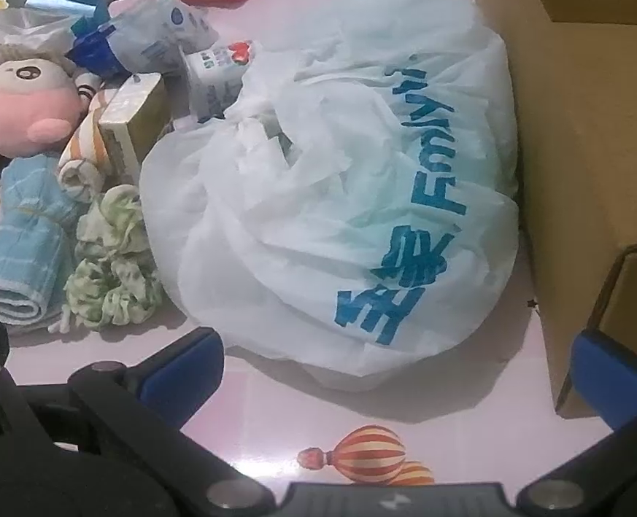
<question>How much farther off is the surface at [523, 296] than the surface at [476, 437]?</question>
<answer>3.6 cm</answer>
<question>Distance from camera to the surface at [82, 319] minus distance to the pink checked sheet at [387, 404]: what is it?</question>
<answer>3.8 cm</answer>
<question>Tell me how far into the scene the crinkled white plastic bag at [344, 198] sits, measured from the camera.</question>
<answer>20.2 cm</answer>
<question>farther from camera: the surface at [18, 346] or the surface at [383, 257]?</question>
<answer>the surface at [18, 346]</answer>
<question>Distance from camera to the surface at [635, 293]: does it exceed 5.8 cm?</question>
<answer>yes</answer>
<question>How far away from the viewer does the surface at [507, 12] sit?</question>
<answer>26.8 cm</answer>
